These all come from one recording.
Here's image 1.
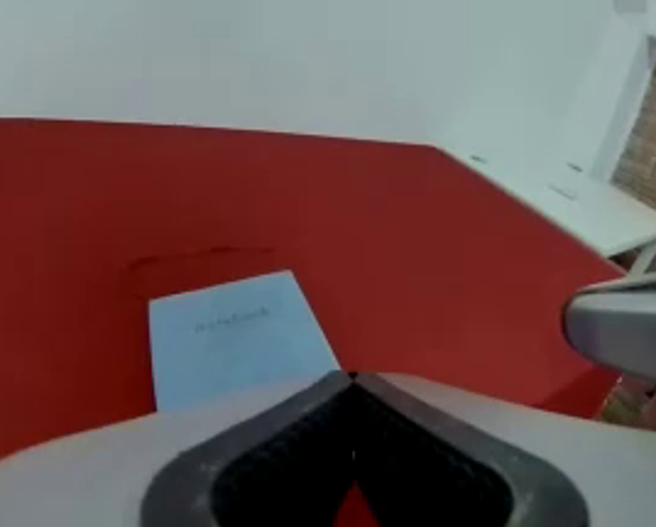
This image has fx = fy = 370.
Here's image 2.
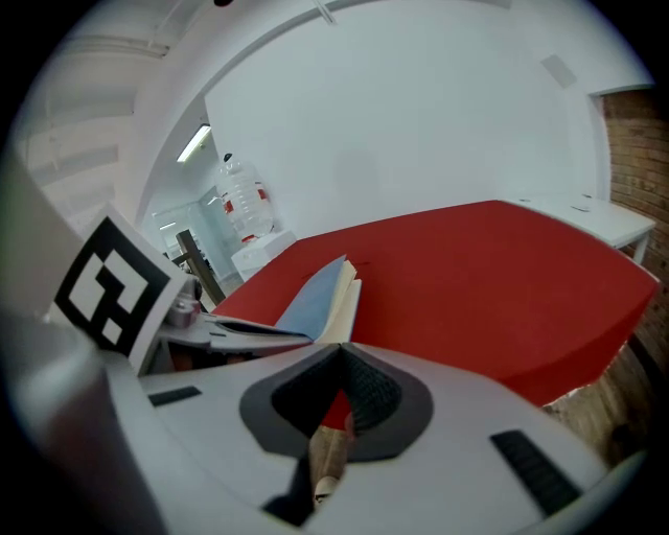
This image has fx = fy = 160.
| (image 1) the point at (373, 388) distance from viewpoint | 106 mm |
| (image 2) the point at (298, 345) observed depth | 136 mm |
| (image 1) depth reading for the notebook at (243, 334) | 352 mm |
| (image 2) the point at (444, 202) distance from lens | 671 mm |
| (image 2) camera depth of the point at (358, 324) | 237 mm |
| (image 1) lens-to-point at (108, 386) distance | 287 mm |
